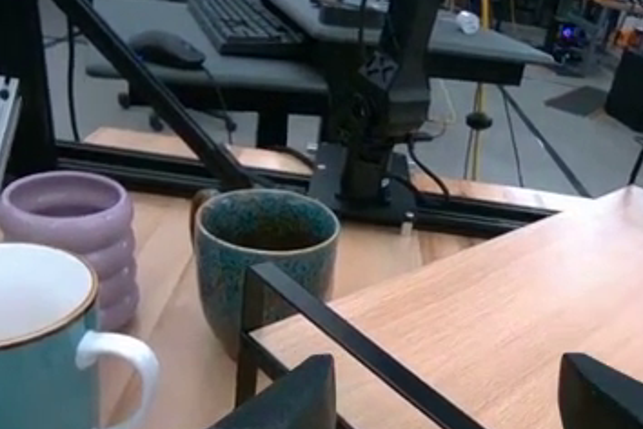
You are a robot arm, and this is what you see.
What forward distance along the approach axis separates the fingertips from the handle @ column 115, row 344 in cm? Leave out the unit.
17.3
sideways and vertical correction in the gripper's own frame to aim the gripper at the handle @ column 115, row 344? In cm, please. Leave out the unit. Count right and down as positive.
[-15.6, 8.4]
